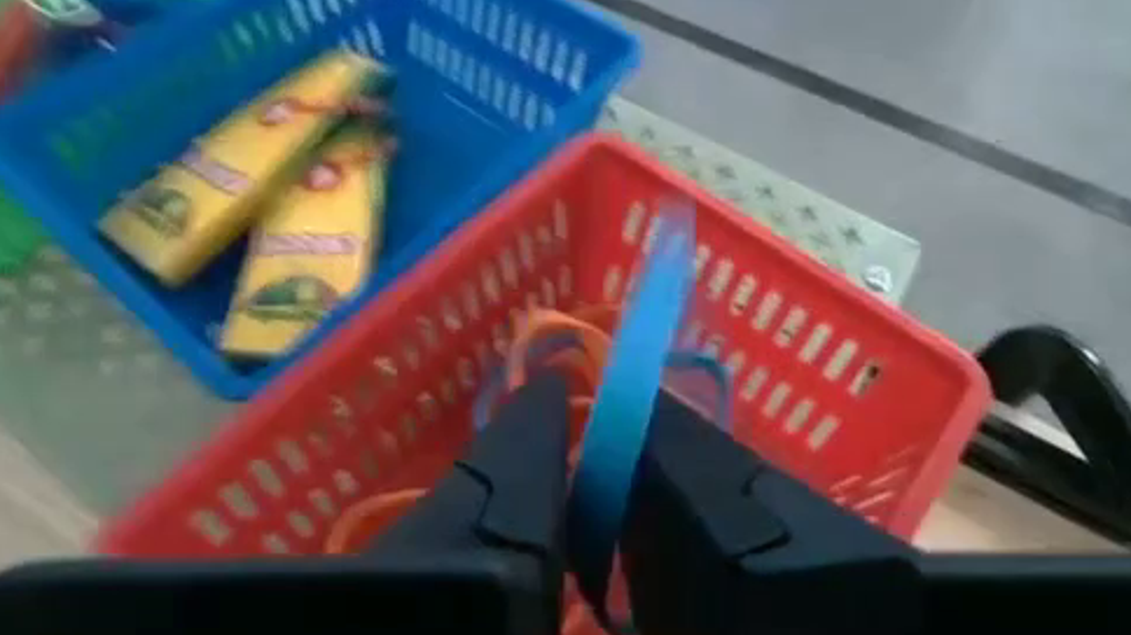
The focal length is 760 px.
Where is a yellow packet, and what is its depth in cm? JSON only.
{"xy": [174, 225], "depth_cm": 21.5}
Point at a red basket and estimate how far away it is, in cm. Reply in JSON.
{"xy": [861, 393], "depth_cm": 18.2}
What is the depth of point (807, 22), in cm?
195.1
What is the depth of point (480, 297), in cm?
18.7
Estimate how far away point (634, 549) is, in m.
0.085
